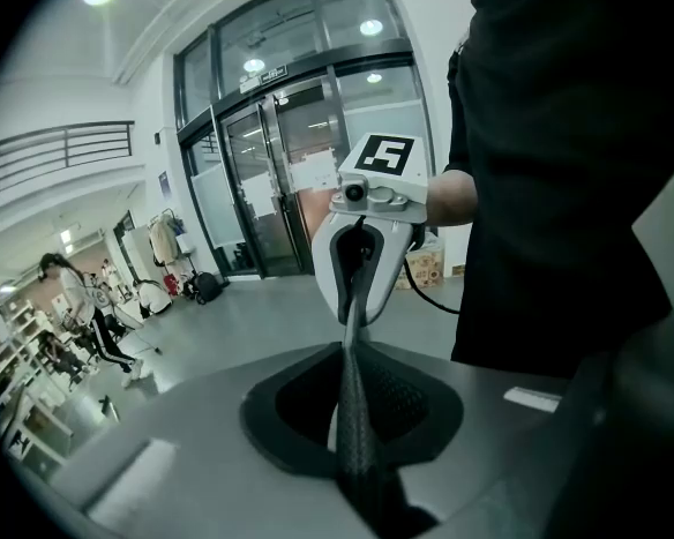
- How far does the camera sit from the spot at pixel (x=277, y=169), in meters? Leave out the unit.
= 1.644
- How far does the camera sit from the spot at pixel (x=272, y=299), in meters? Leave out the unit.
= 1.855
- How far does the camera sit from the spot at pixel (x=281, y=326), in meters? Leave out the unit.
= 1.476
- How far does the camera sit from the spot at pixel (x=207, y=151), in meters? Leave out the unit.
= 1.728
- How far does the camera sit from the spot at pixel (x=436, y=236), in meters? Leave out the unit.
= 1.434
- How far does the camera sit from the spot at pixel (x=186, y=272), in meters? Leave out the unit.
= 2.249
